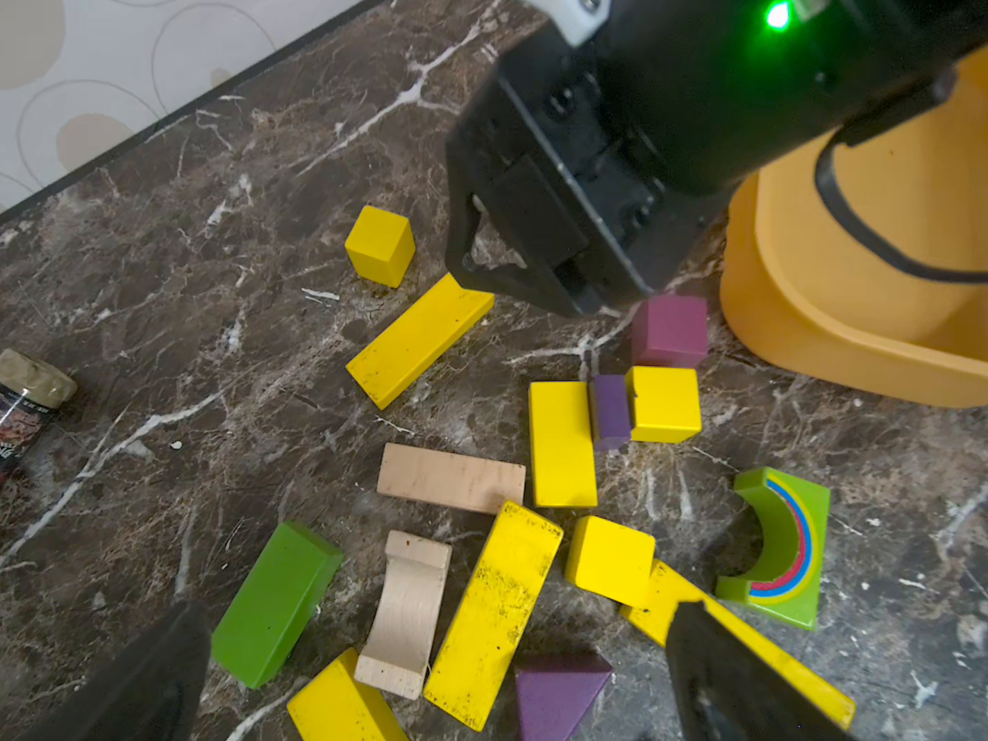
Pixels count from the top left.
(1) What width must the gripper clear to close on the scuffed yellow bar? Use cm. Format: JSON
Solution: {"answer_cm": 3.0}
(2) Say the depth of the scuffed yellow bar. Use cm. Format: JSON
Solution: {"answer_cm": 21.2}
